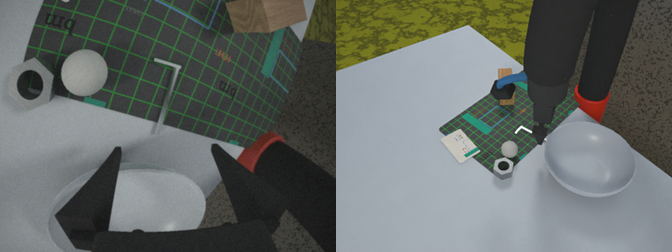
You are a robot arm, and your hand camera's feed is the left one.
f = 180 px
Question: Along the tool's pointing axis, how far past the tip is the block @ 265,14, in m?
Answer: Something like 0.023 meters.

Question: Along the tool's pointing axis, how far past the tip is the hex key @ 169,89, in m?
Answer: Something like 0.047 meters.

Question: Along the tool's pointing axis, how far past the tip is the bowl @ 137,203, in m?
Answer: Something like 0.039 meters.

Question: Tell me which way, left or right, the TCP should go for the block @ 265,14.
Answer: It's right for the block @ 265,14.

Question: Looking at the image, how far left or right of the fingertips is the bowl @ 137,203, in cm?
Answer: 3.2 centimeters to the left to line up with the bowl @ 137,203.

